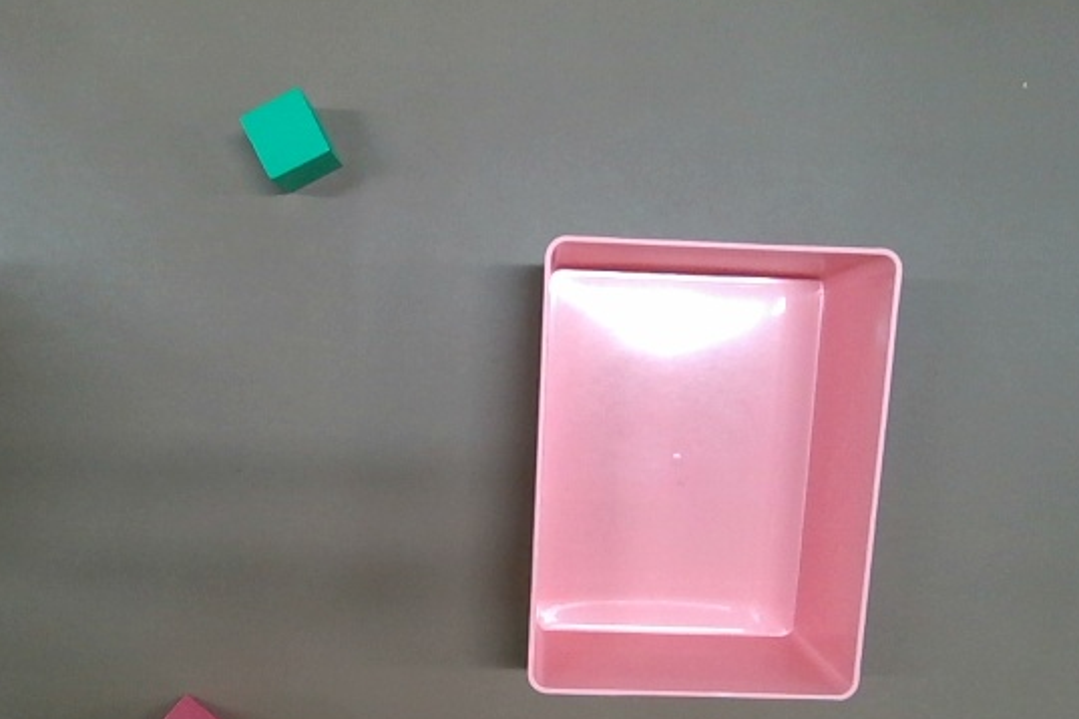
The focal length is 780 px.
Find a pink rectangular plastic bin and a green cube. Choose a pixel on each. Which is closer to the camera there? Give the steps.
Pink rectangular plastic bin: at (718, 374), depth ≈ 62.4 cm
Green cube: at (288, 139), depth ≈ 54.7 cm
Depths: 54.7 < 62.4
Closer: green cube
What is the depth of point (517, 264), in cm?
61.1
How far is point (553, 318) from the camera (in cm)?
61.7
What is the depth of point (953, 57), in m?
0.588
